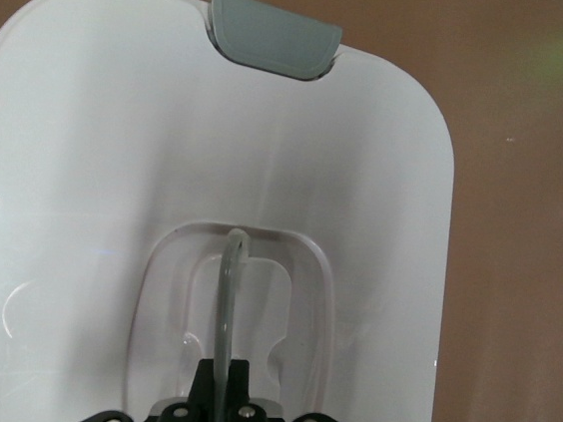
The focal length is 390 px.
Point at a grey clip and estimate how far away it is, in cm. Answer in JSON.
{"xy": [262, 36], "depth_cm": 18.7}
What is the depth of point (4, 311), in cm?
16.4
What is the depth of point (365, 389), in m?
0.203
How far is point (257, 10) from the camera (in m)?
0.185
